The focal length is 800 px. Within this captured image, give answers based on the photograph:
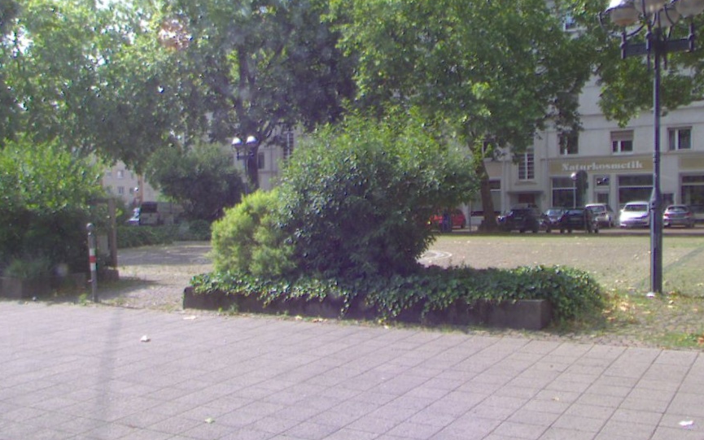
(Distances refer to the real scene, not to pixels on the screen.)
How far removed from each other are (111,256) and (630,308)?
28.6 feet

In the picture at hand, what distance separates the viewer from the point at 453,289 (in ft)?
29.1

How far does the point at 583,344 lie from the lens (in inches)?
306

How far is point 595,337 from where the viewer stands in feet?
26.4

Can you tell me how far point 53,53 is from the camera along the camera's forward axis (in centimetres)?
4982

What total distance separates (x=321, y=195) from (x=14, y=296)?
567 cm

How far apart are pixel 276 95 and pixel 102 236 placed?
31418 millimetres

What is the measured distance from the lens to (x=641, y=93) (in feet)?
135

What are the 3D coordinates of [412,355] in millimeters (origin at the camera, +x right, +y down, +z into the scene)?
(541, 1200, 7404)

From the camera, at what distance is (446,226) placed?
32.4 feet

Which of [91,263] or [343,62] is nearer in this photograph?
[91,263]

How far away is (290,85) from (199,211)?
1402 centimetres

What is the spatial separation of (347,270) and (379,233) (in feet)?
2.69

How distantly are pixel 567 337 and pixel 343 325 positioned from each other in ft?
7.87

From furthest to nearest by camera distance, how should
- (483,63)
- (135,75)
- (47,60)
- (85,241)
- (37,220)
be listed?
1. (47,60)
2. (135,75)
3. (483,63)
4. (85,241)
5. (37,220)

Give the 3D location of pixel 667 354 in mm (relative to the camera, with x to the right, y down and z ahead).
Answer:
(2788, 1146, 7256)

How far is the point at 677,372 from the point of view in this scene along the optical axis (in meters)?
6.62

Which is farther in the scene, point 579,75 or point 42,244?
point 579,75

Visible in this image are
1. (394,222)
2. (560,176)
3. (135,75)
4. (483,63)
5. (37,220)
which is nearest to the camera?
(394,222)

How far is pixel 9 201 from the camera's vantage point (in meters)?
12.6

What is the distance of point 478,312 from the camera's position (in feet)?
28.5

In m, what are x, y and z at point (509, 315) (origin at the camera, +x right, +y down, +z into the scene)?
(1.65, 0.98, 8.54)

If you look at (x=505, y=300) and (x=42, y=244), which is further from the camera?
(x=42, y=244)
